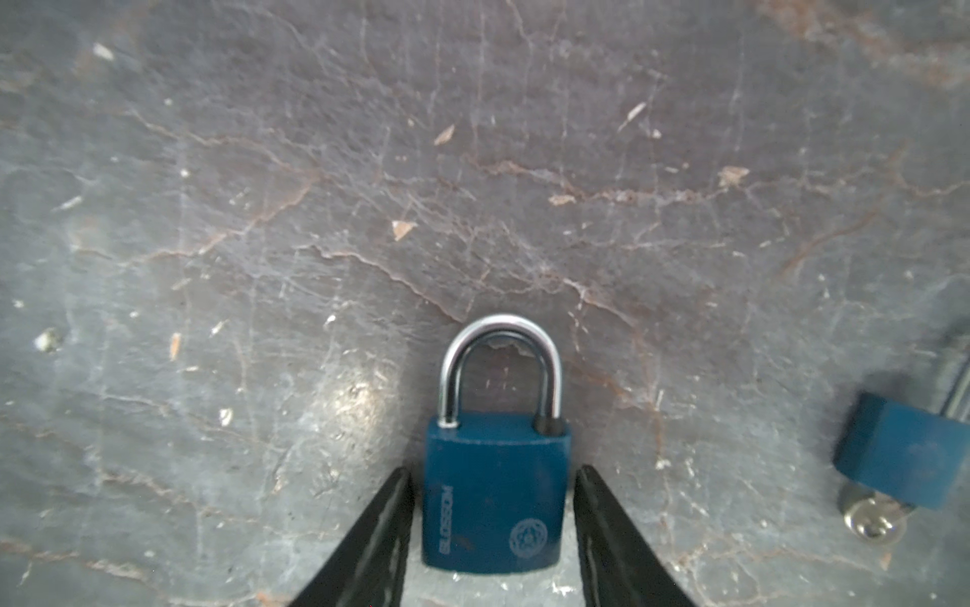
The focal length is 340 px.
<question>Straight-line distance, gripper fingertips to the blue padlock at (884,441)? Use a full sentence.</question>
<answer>The blue padlock at (884,441) lies roughly 11.3 cm from the fingertips.</answer>
